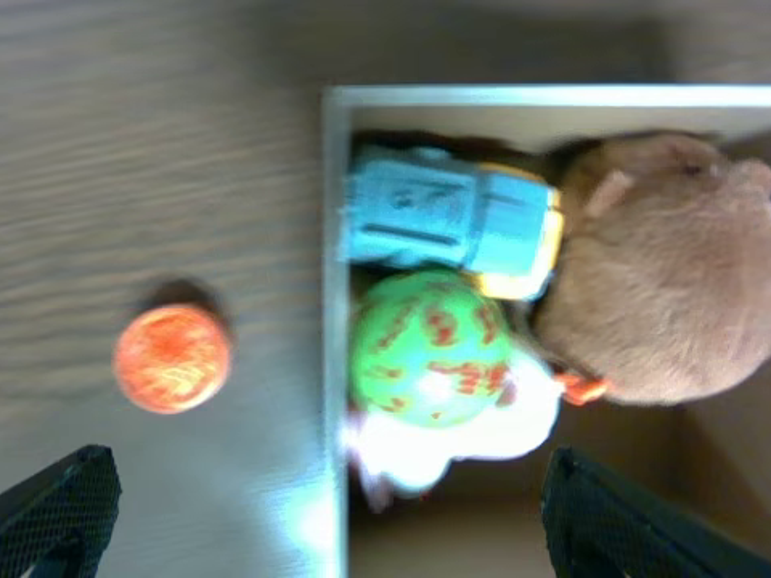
Suppose a light puff of air blows the green numbered ball slightly toward the camera's right. Do the green numbered ball and the orange ridged plastic disc end up closer together or further apart? Answer in JSON. Answer: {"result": "further apart"}
Reading the picture like a line of English text, which of the green numbered ball or the orange ridged plastic disc would you reach last? Answer in JSON. Answer: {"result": "the green numbered ball"}
